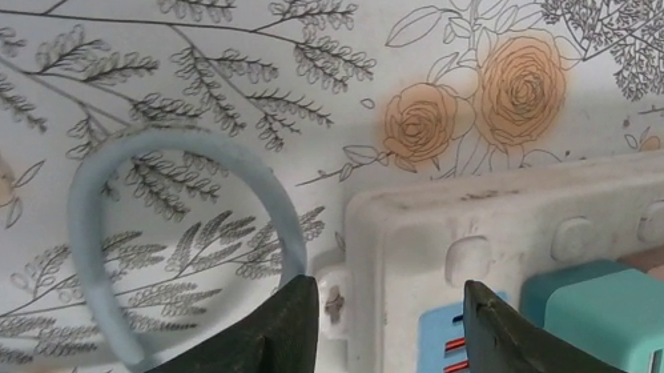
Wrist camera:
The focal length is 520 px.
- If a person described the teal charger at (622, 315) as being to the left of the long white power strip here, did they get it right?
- No
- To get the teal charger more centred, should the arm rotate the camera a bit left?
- No
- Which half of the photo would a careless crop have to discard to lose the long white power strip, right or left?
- Right
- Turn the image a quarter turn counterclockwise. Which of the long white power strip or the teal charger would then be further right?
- The teal charger
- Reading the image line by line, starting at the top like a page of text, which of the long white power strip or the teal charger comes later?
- The teal charger
